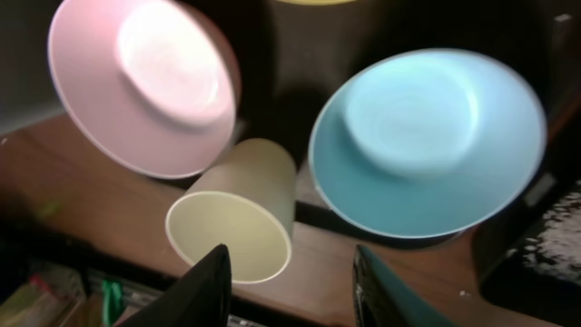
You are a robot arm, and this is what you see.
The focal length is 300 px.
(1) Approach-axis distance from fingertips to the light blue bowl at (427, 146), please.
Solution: 12.0 centimetres
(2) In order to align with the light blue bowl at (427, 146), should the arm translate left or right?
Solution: Right
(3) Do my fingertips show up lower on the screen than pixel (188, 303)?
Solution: No
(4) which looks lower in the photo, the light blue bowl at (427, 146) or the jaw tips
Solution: The jaw tips
